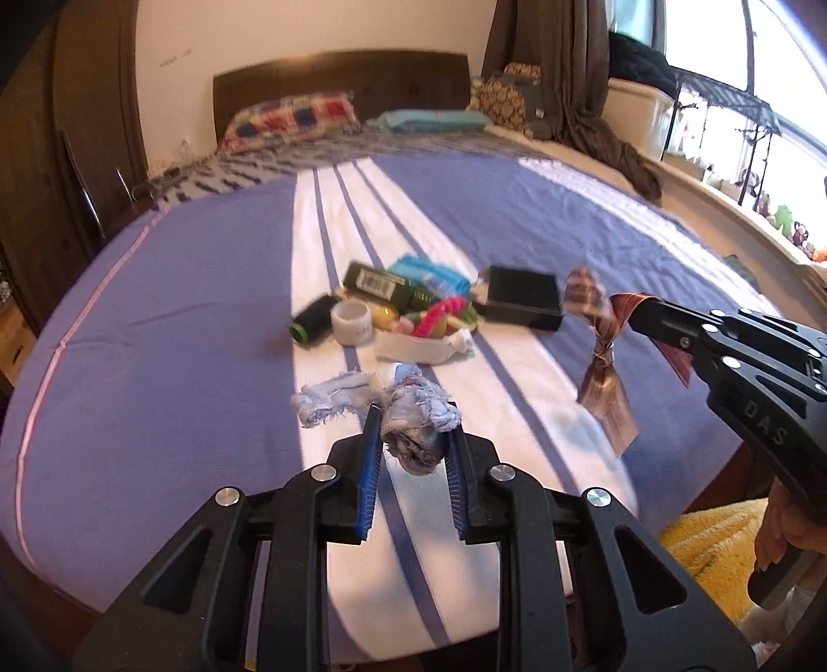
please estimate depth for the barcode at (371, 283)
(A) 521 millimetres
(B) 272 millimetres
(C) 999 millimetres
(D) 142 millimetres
B
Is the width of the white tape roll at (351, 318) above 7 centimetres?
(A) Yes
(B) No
B
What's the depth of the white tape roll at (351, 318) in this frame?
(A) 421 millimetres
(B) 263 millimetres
B
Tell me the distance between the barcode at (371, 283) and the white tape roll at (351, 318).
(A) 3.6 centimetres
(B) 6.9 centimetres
A
